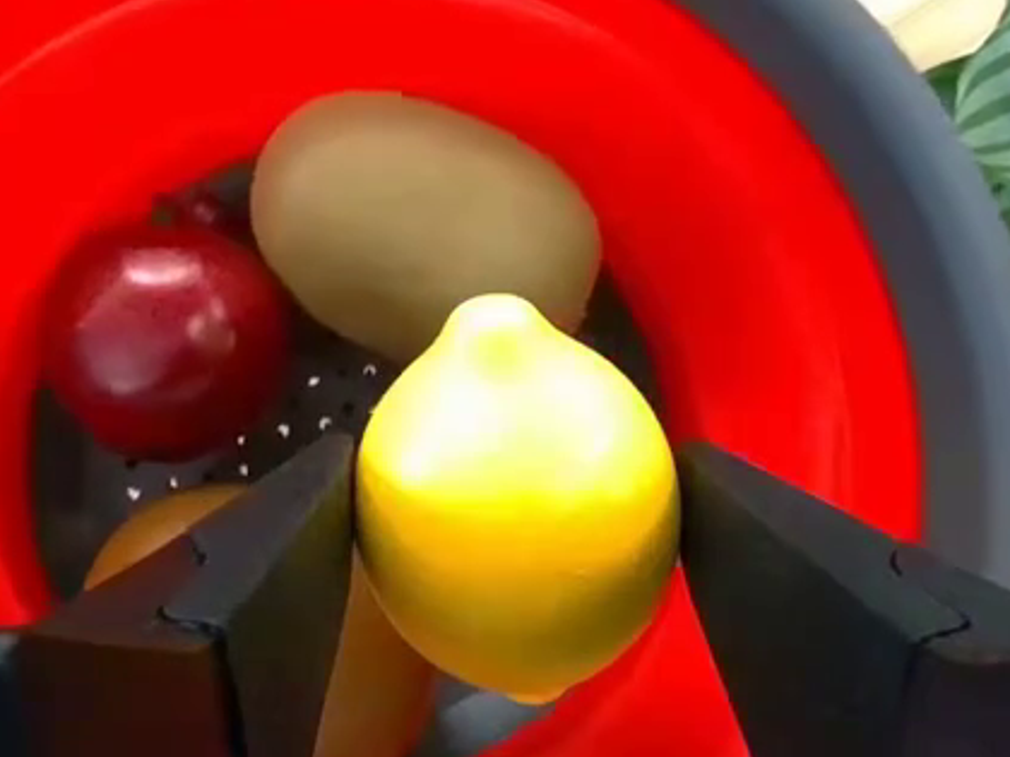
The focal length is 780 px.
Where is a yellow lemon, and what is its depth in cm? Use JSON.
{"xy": [518, 501], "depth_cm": 8.4}
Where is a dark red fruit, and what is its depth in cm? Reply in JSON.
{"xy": [164, 349], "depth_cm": 13.7}
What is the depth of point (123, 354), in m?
0.14
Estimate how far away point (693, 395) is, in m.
0.16
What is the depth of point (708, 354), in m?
0.15
